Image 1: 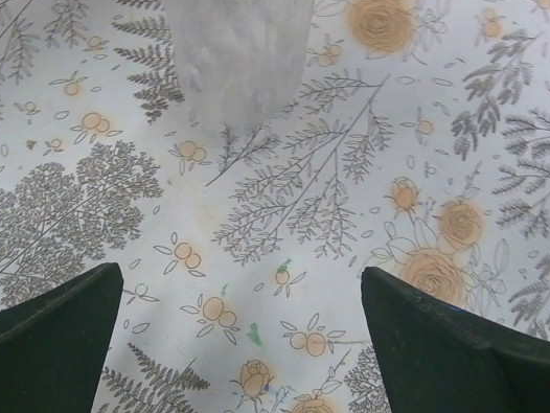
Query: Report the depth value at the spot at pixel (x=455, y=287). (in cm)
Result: 24.8cm
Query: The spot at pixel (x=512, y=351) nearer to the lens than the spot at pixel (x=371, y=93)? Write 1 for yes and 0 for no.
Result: 1
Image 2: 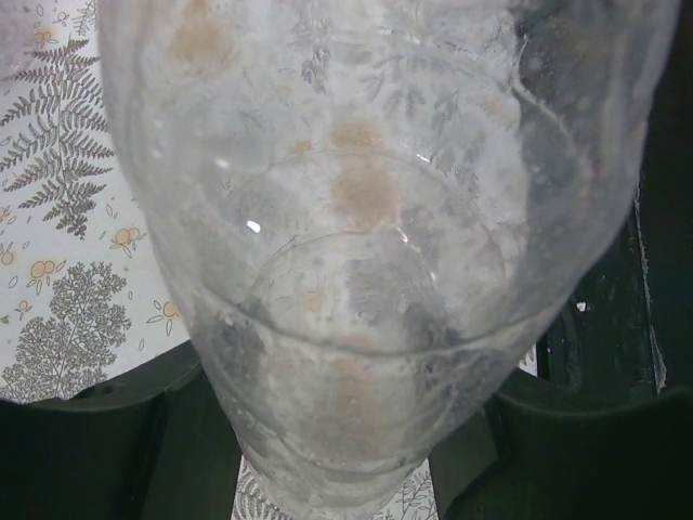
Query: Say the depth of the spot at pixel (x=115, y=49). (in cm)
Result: 29.8cm
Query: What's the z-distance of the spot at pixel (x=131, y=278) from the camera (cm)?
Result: 27.7cm
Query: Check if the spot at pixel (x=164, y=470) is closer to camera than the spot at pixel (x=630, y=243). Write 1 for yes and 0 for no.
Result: 1
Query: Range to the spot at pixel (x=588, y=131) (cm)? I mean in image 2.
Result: 29.8cm
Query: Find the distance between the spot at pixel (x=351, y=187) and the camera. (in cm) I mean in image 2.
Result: 26.5cm
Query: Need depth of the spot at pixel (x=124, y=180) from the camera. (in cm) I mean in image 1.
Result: 23.4cm
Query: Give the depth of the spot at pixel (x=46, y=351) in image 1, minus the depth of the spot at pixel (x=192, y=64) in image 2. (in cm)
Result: -19.2cm
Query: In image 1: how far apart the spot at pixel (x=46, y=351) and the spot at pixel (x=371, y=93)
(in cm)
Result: 23.6cm
